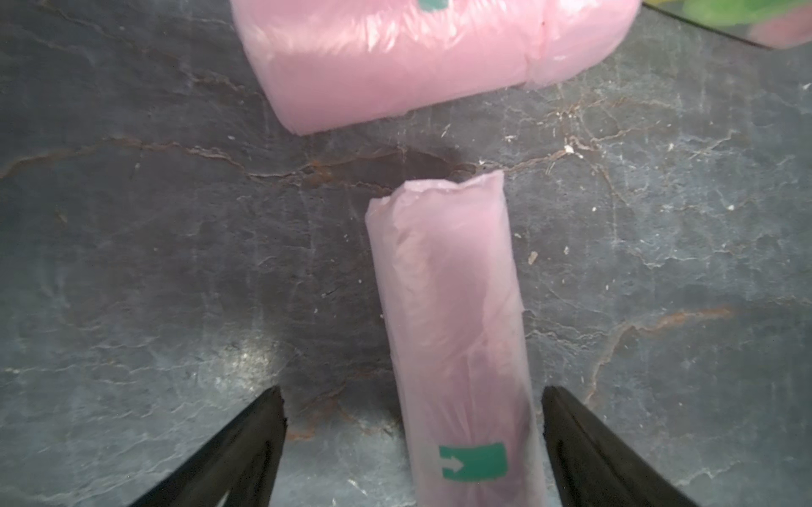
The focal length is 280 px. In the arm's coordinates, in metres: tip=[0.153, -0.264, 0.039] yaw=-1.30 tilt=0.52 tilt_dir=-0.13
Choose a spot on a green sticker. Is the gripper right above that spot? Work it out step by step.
Green sticker: at (472, 463)
Going straight down, the gripper lands at: (410, 406)
Gap right in the image ≈ 0.017 m
Gap up in the image ≈ -0.011 m
Image right, in the arm's axes = (cos(yaw), sin(yaw)) = (cos(-1.30), sin(-1.30)) = (0.267, -0.964)
Image up, in the arm's axes = (-sin(yaw), cos(yaw)) = (0.964, 0.267)
Move = gap right * image right + gap up * image up = 0.017 * (0.267, -0.964) + (-0.011) * (0.964, 0.267) = (-0.006, -0.019) m
New position = tip + move = (0.153, -0.264) + (-0.006, -0.019) = (0.147, -0.283) m
Length of the move = sqrt((-0.006)^2 + (-0.019)^2) = 0.01992 m
Lined up (within 0.02 m)? 0.01992 < 0.02, so yes
